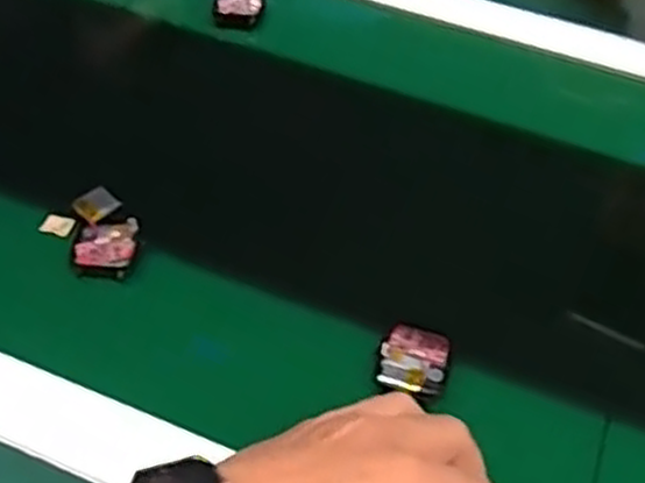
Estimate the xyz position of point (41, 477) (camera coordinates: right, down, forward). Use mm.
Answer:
(-133, 112, 415)

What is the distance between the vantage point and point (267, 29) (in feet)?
2.212

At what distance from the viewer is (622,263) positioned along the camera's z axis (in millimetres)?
1101

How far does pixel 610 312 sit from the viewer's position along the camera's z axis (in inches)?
43.59

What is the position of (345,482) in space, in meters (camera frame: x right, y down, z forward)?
(0.009, 0.090, 0.329)

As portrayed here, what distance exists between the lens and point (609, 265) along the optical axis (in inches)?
43.73

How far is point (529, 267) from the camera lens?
1.184 meters

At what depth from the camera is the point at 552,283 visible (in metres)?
1.162

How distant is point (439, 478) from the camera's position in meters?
0.340

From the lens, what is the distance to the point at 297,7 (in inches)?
26.76

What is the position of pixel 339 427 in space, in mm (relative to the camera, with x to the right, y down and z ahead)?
(7, 75, 352)

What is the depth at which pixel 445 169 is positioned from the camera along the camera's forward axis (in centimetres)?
122.6
